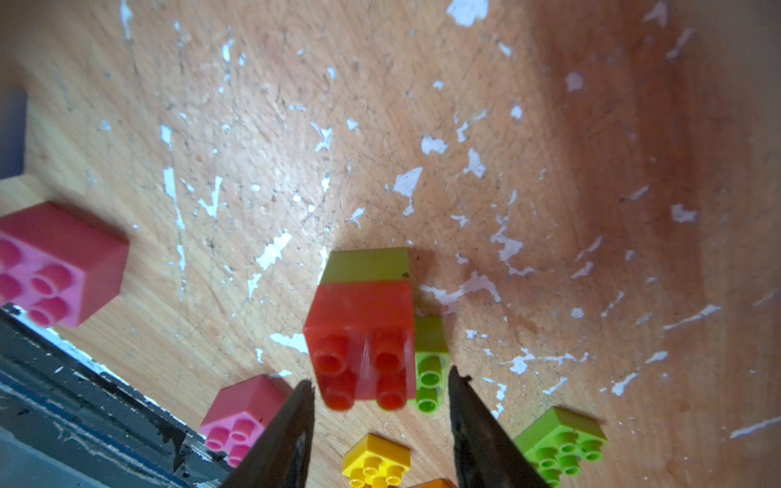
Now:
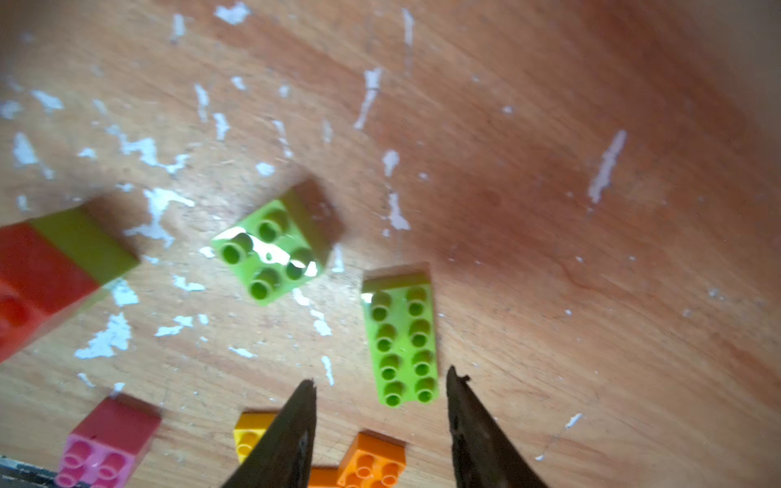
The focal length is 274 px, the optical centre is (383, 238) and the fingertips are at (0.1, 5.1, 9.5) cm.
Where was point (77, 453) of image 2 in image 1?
[244, 430]
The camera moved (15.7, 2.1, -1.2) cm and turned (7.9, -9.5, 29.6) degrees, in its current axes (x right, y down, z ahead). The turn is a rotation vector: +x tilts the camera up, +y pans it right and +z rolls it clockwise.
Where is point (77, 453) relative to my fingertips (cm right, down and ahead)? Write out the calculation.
Match in image 1: (244, 430)
Lens distortion: small
Without the rotation = (244, 430) rotated by (-7.9, 9.5, -29.6) degrees = (411, 520)
Parallax in x = 411 - 77 = 334 px
Pixels from centre = 411 - 383 = 28 px
Depth = (focal length * move right - pixels from centre * move ahead) / parallax = (274 * 15.7 - 28 * (-1.2)) / 334 = (4301.8 - (-33.6)) / 334 = 4335.4 / 334 = 13.0 cm
Right of the camera ≈ -14.5 cm
Down from the camera ≈ 9.5 cm
Offset = (right, down, depth) - fingertips = (-14.5, 9.5, 13.0) - (0.1, 5.1, 9.5) = (-14.6, 4.4, 3.5) cm
Between the fingers? no
